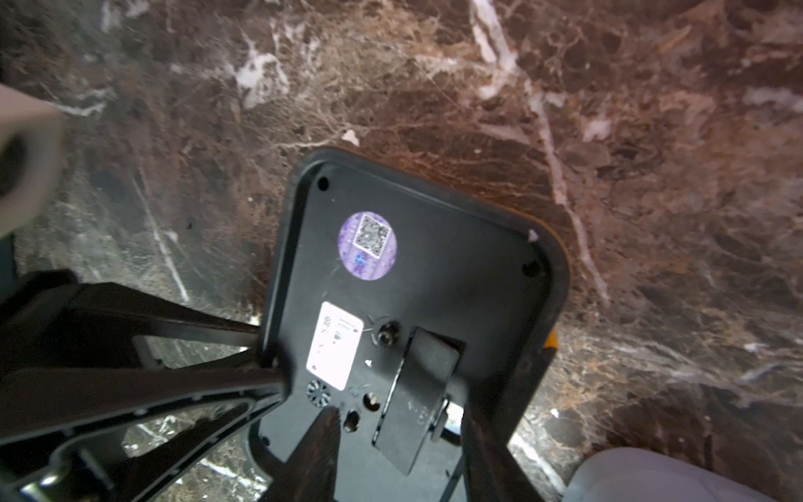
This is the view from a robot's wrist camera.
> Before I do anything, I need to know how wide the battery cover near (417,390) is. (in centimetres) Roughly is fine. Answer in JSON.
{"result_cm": 2}
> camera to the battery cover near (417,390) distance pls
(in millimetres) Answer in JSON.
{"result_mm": 105}
